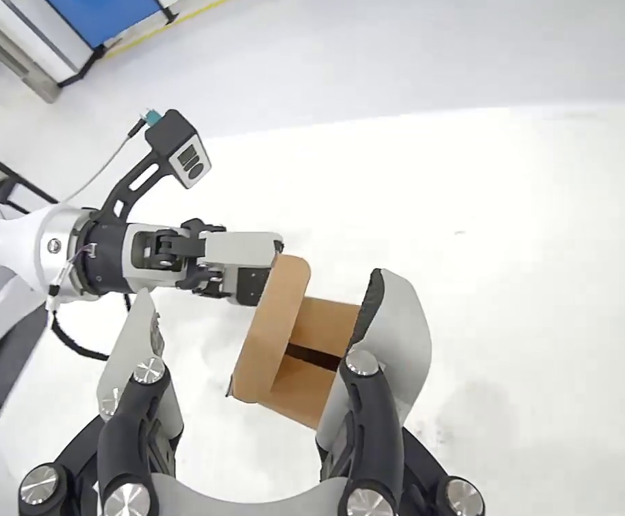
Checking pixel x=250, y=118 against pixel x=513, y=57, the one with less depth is pixel x=513, y=57.
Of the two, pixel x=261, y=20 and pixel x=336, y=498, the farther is pixel x=261, y=20.
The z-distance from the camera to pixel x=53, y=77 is 293 cm.
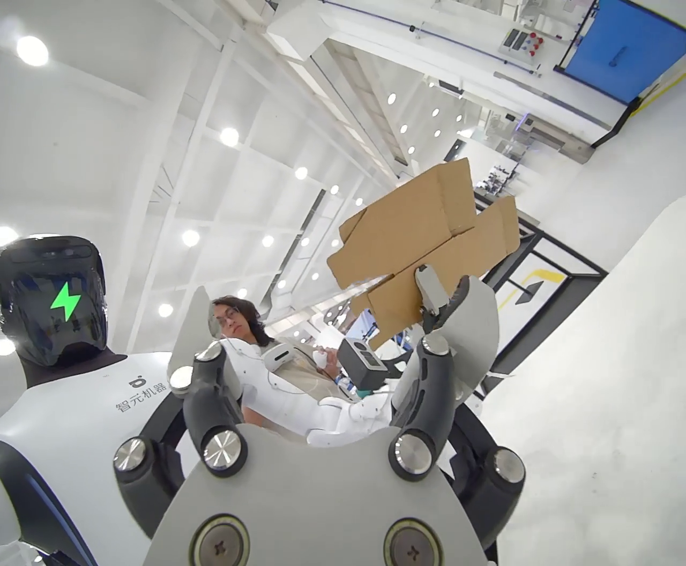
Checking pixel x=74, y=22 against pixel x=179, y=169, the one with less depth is pixel x=74, y=22.
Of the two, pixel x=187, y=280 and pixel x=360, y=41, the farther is pixel x=187, y=280.
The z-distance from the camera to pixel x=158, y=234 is 364 cm.
